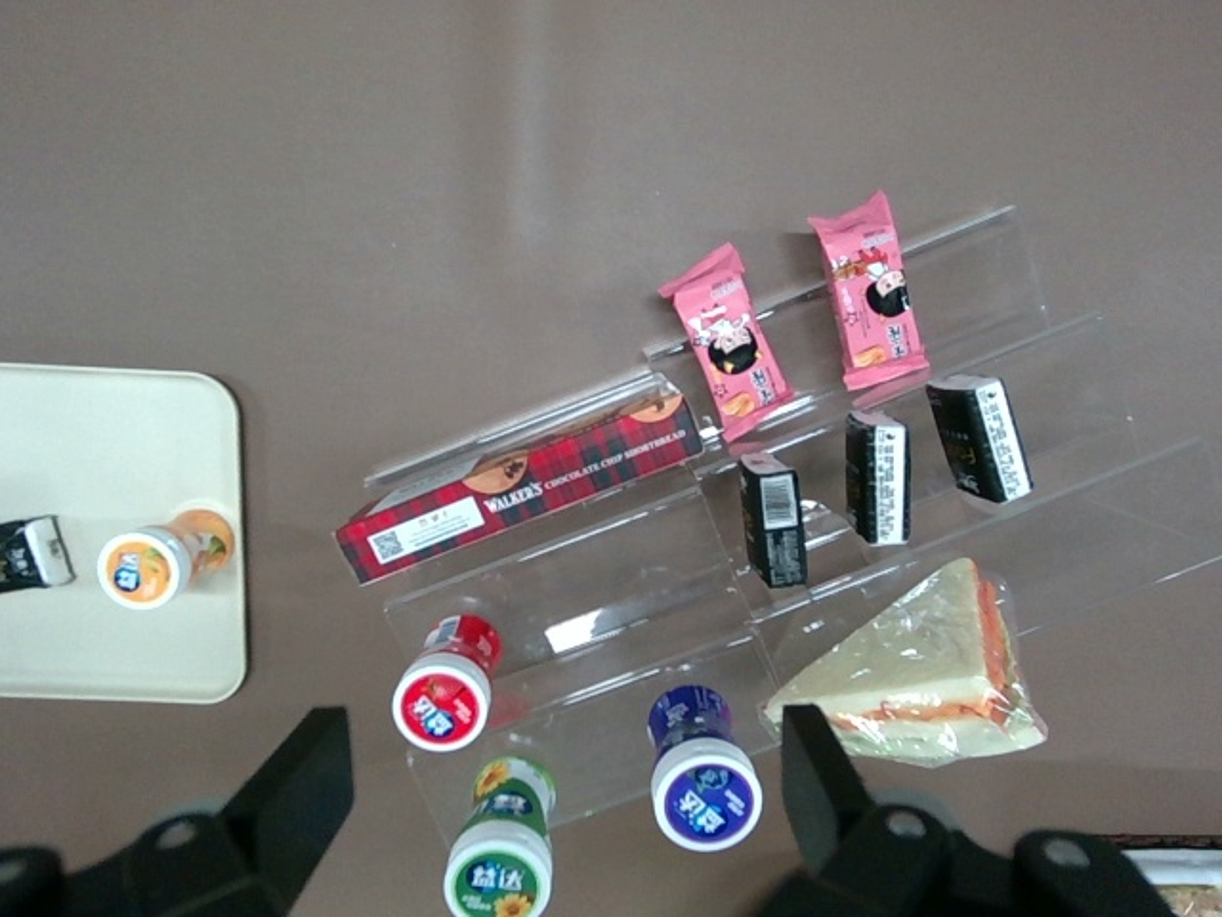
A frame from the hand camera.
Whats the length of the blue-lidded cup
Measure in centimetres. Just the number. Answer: 9.0
